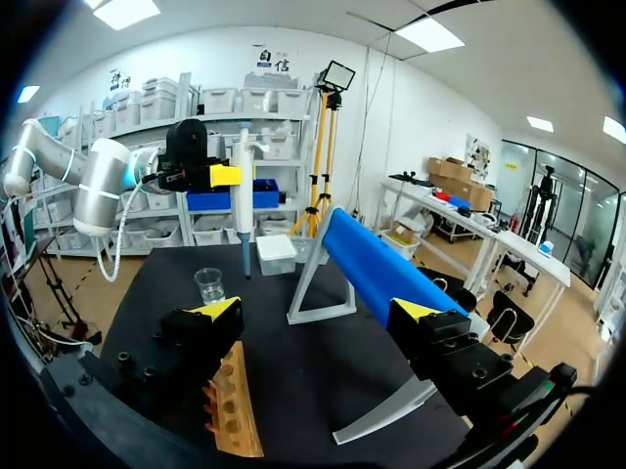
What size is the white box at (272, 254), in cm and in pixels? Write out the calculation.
Physical size ≈ 10.6 cm
Endpoints: (259, 256), (296, 253)
Size in pixels = √((296 − 259)² + (256 − 253)²) = 37 px
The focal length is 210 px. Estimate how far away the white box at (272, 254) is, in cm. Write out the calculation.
Distance = focal length × physical size / size in pixels = 210 × 10.6 / 37 = 60.2 cm
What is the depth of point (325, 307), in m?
0.489
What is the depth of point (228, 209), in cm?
170.8
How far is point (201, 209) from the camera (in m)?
1.618
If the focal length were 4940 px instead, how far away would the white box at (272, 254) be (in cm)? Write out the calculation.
Distance = focal length × physical size / size in pixels = 4940 × 10.6 / 37 = 1415.2 cm
